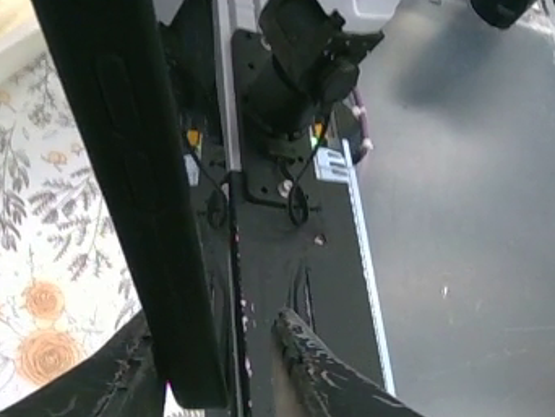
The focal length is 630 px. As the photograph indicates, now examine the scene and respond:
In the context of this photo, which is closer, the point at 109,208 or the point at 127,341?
the point at 109,208

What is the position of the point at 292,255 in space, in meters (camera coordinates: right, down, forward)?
(0.012, 0.040, 0.536)

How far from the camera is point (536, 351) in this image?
0.605m

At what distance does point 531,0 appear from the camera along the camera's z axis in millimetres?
840

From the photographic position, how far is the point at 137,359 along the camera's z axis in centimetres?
10.8

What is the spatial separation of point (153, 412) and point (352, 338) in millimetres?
403

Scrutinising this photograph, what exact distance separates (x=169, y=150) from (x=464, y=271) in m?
0.573

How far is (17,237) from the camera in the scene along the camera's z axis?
1.442ft

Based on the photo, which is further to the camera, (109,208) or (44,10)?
(109,208)

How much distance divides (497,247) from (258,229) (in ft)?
0.872

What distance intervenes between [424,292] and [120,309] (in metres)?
0.279

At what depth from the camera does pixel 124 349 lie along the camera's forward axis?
0.110m

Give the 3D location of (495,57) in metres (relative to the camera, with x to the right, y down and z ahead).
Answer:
(0.275, -0.191, 0.836)

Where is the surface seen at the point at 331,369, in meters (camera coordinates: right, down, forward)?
(0.009, 0.027, 0.106)

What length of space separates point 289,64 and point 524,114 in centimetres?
41.1

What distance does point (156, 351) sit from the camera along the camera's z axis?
0.120 m

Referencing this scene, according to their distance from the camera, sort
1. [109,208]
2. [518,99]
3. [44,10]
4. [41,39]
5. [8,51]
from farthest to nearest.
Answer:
[518,99]
[41,39]
[8,51]
[109,208]
[44,10]

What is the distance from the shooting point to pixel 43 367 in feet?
1.321

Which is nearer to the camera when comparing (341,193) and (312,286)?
(312,286)

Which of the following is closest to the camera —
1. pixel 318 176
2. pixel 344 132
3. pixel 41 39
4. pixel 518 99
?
pixel 41 39

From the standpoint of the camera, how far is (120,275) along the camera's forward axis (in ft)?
1.513

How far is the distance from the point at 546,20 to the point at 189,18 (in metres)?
0.594

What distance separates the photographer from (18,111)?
1.618ft
